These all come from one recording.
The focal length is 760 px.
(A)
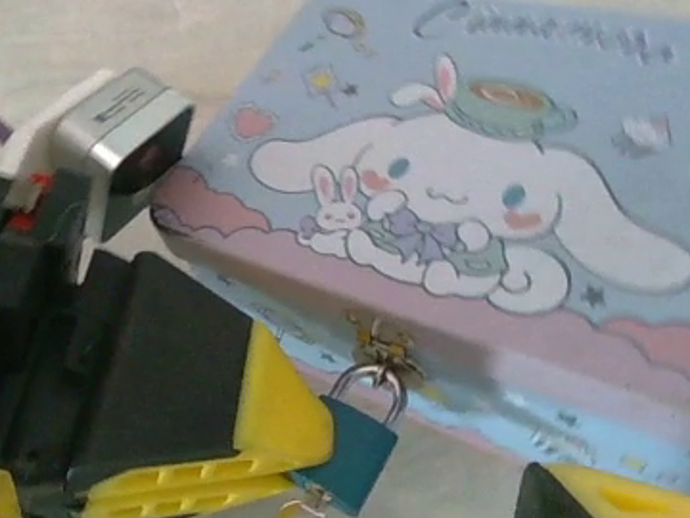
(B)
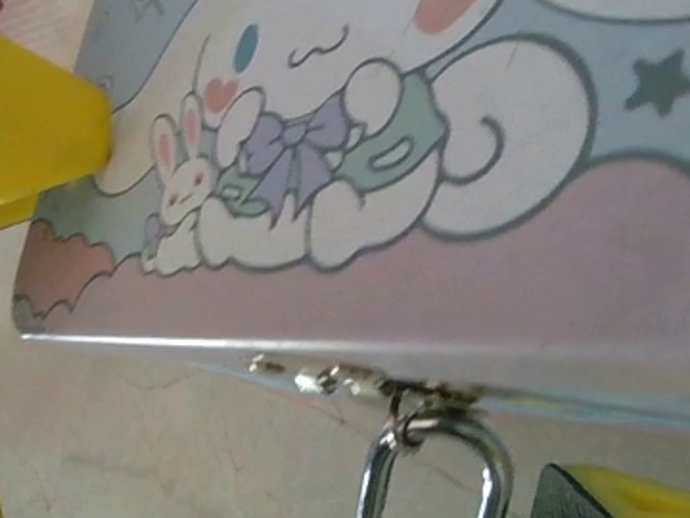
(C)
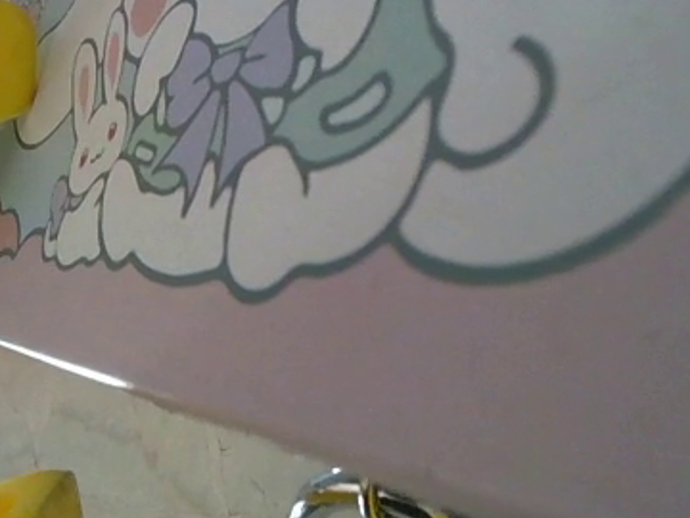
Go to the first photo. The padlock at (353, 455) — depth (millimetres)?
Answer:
202 millimeters.
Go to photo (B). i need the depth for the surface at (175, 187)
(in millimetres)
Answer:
117 millimeters.
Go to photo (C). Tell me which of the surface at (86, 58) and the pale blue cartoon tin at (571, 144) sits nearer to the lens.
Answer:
The pale blue cartoon tin at (571, 144).
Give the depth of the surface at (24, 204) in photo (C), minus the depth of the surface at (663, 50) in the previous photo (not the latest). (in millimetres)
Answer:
31 millimeters.
